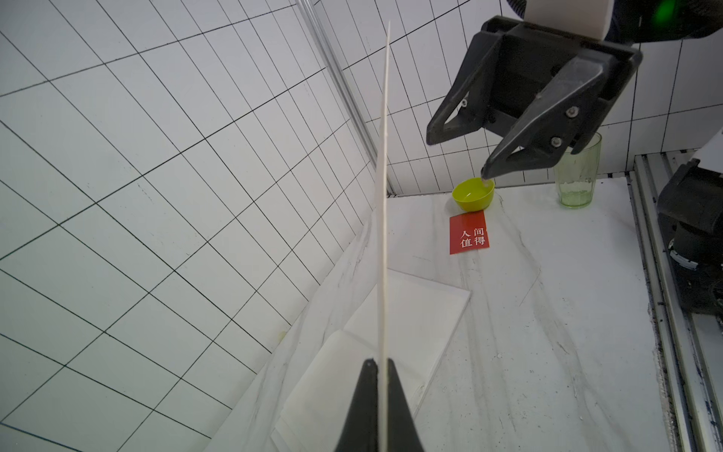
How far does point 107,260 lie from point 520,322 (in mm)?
723

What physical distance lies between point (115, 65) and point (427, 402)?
0.753m

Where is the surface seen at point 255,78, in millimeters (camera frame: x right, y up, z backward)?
(-291, 346, -633)

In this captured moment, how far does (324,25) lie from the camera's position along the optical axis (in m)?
0.745

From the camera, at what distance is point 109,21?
434 millimetres

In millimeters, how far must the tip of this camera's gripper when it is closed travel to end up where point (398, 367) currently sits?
408

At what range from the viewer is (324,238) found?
2.670 feet

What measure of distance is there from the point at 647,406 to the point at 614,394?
29 millimetres

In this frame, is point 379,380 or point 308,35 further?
point 308,35

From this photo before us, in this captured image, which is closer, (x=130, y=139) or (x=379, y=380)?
(x=379, y=380)

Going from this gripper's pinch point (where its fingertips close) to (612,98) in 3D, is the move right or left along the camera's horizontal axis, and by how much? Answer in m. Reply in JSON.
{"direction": "right", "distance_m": 0.145}

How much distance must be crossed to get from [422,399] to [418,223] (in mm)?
435

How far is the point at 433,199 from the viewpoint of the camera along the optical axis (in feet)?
2.631

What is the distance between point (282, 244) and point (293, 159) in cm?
22.8

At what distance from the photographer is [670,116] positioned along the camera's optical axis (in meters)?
0.508

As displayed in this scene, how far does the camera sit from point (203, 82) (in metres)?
0.547

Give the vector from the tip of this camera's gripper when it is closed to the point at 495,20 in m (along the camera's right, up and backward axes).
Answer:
(0.088, 0.188, -0.085)

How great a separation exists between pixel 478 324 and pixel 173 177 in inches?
25.57

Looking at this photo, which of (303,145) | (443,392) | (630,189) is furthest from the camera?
(303,145)

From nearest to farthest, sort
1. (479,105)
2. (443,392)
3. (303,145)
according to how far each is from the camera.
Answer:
(479,105) → (443,392) → (303,145)

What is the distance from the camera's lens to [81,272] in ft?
1.381

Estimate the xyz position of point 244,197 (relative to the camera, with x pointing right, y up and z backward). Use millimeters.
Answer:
(-312, 67, -623)

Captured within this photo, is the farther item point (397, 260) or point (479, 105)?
point (397, 260)

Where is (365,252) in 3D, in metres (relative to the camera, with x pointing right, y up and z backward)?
(-0.018, -0.074, -0.748)

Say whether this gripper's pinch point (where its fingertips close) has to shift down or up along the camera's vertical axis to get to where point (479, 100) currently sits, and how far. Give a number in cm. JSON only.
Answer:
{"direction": "up", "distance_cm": 14.3}

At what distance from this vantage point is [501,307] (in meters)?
0.465

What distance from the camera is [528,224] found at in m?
0.577
